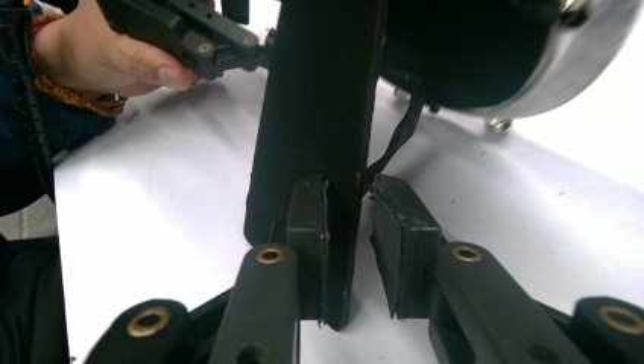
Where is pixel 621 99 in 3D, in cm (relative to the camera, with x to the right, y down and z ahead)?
(14.5, -4.0, 15.8)

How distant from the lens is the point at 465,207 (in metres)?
0.147

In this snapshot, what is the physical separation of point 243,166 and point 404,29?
12.1cm

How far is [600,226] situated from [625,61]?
10.5 centimetres

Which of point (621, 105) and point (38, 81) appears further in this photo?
point (38, 81)

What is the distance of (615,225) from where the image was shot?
0.411 feet

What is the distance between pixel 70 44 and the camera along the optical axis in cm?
20.0

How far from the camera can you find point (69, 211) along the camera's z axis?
224 millimetres

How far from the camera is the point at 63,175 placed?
25.4cm

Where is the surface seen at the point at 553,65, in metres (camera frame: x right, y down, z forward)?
(0.063, -0.032, 0.089)

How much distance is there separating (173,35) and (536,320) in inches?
7.02

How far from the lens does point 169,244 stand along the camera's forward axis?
18.2cm

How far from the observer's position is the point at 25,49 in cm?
21.3

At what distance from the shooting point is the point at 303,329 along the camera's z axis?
13.4 cm

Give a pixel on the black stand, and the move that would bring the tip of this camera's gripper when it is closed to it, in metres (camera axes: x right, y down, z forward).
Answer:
(319, 112), offset (-0.009, -0.027, -0.012)

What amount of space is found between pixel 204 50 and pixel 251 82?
3.88 inches

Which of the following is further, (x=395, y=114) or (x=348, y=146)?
(x=395, y=114)

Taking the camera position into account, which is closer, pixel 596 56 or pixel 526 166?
pixel 596 56
